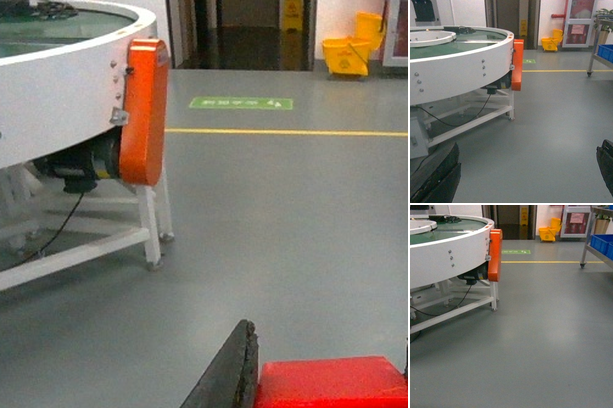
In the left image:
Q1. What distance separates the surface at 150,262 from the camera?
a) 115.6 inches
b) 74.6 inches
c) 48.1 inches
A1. b) 74.6 inches

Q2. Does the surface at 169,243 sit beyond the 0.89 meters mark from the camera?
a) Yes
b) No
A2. a) Yes

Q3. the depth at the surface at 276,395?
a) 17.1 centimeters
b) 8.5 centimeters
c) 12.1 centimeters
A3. b) 8.5 centimeters

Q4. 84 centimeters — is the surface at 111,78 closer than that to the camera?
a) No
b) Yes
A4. a) No

